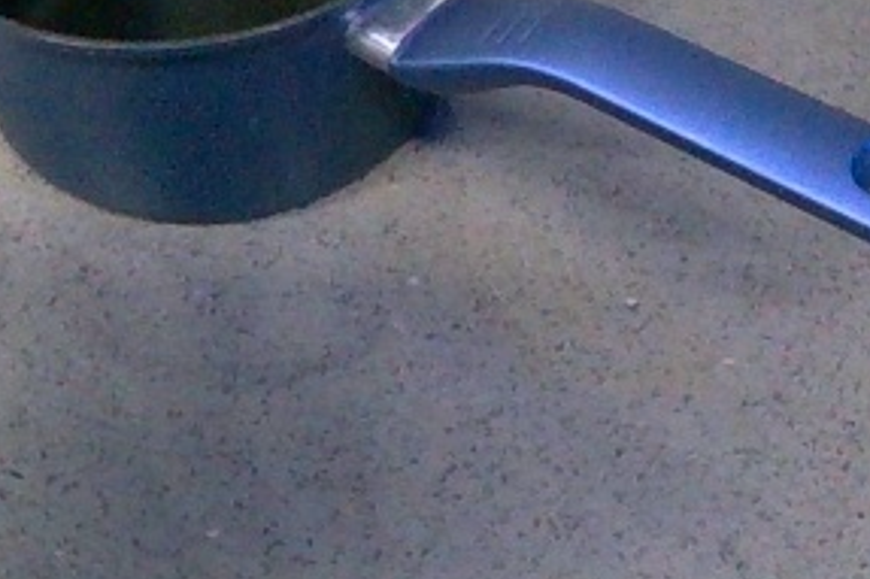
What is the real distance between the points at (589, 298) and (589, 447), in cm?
5.1
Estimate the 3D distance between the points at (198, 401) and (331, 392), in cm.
3.9
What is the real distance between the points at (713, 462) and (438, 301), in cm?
9.5
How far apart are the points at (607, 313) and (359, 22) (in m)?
0.116
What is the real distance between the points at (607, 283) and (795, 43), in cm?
13.8
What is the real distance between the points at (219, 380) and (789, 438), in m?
0.166
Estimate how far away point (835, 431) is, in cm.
34.2
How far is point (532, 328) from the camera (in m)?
0.363
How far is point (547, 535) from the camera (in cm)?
31.8
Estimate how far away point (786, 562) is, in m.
0.316
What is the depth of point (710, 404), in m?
0.347
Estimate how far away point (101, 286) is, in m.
0.368
